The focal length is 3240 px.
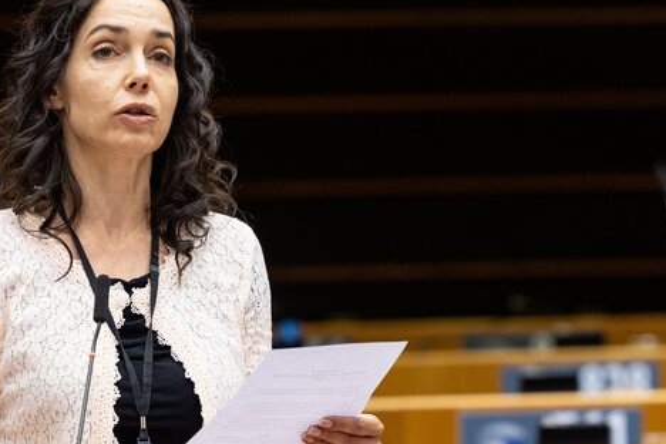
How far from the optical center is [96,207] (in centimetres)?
397

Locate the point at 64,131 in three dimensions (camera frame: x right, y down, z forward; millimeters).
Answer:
(-333, -112, 4021)

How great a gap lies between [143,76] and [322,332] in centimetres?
1546

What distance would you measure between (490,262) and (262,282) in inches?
717

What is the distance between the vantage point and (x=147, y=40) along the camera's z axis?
3945mm

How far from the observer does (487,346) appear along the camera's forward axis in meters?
18.1

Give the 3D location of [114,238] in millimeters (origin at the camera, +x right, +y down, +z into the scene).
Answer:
(-268, 20, 3975)

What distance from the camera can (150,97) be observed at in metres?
3.87

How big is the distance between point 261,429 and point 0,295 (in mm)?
365

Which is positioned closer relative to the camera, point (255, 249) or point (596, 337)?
point (255, 249)

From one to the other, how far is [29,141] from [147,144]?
196 millimetres

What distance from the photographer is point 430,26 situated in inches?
873

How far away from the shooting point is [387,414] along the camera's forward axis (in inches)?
440

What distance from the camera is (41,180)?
3.98 metres

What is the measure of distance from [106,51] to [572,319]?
16.2 m

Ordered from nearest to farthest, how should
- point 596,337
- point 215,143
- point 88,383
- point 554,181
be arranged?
point 88,383 < point 215,143 < point 596,337 < point 554,181

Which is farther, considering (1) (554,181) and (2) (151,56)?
(1) (554,181)

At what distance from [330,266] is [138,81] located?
1826 cm

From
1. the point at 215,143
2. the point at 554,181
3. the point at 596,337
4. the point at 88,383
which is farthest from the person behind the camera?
the point at 554,181

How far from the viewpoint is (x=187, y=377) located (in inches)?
149

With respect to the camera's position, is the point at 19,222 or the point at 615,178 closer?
the point at 19,222

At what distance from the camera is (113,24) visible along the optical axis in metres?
3.92

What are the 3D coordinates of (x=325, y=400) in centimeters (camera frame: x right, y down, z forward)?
(-1, 20, 364)
